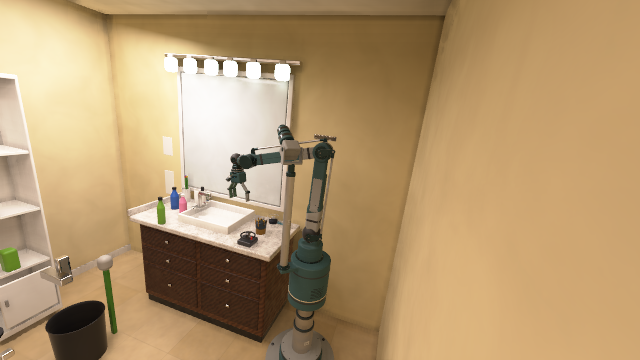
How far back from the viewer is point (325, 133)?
2136 mm

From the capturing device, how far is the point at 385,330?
5.824 feet

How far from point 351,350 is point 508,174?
2367mm

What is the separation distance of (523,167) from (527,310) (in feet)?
0.57

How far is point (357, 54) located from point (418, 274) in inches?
65.09

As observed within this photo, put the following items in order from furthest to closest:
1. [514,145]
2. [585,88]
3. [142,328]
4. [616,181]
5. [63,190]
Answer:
[63,190]
[142,328]
[514,145]
[585,88]
[616,181]

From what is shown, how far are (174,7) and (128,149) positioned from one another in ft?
5.41

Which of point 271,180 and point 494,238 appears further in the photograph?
point 271,180

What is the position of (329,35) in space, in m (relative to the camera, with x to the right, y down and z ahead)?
(0.074, -1.128, 1.953)

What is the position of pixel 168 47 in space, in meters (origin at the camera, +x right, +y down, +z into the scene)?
(-1.461, -1.278, 2.411)

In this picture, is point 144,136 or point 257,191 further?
point 144,136

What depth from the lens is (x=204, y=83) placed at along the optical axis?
2335 mm

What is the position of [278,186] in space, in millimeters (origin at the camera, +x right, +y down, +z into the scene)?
(-389, 61, 2342)

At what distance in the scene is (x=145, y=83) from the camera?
8.492 ft

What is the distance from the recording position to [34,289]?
2018 mm

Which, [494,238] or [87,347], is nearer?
[494,238]

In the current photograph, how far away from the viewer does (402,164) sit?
6.573 feet

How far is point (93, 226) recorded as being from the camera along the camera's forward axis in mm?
2788

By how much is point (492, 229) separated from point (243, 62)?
2302 mm

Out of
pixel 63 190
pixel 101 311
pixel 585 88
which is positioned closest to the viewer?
pixel 585 88

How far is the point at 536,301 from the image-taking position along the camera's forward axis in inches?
10.00

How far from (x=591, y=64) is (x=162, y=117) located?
3.10m

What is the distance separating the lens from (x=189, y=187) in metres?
2.66
